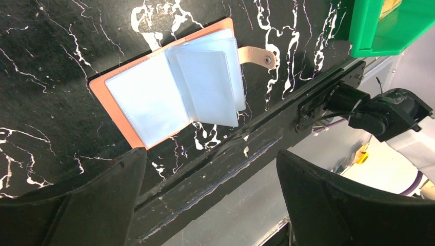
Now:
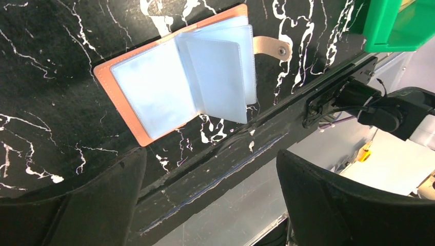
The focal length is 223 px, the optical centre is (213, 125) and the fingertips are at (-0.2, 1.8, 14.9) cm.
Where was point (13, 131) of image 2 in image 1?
[14, 144]
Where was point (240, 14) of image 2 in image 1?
[226, 27]
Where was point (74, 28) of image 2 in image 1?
[71, 47]
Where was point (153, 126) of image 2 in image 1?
[147, 135]
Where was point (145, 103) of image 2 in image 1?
[139, 113]
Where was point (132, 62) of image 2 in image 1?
[125, 75]
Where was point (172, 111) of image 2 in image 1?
[165, 120]
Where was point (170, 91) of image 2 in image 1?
[162, 101]
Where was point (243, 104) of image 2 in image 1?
[233, 110]
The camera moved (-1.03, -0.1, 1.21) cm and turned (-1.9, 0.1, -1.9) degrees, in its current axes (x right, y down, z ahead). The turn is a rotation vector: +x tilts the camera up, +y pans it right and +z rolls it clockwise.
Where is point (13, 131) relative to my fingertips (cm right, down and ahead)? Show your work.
Same point in image 1: (14, 144)
Lens distortion: small
Without the rotation = (14, 144) rotated by (1.9, -0.1, 1.9) degrees = (13, 130)
Parallax in y = 130 - 131 = -1 px, too small to triangulate
Estimated depth ≈ 17.8 cm
Right of the camera ≈ -16.3 cm
Down from the camera ≈ 0.5 cm
From the fingertips = (right, down, depth) - fingertips = (-16.3, 0.5, 17.8) - (-0.2, 1.8, 14.9) = (-16.1, -1.3, 2.9) cm
Between the fingers? no
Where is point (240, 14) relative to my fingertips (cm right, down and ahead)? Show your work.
Same point in image 1: (226, 27)
Lens distortion: small
Without the rotation = (226, 27) rotated by (1.9, -0.1, 1.9) degrees = (229, 19)
Parallax in x = 229 - 240 = -11 px
Pixels from centre = 229 - 213 = 16 px
Depth = (focal length * move right - pixels from centre * move ahead) / parallax = (223 * (-1.03) - 16 * 1.21) / (-11) = (-229.69 - 19.36) / (-11) = -249.05 / (-11) = 22.6 cm
Right of the camera = (x - centre x) * depth / focal length = (240 - 213) * 22.6 / 223 = 2.7 cm
Down from the camera = (y - centre y) * depth / focal length = (14 - 125) * 22.6 / 223 = -11.2 cm
From the fingertips = (right, down, depth) - fingertips = (2.7, -11.2, 22.6) - (-0.2, 1.8, 14.9) = (2.9, -13.0, 7.7) cm
Between the fingers? no
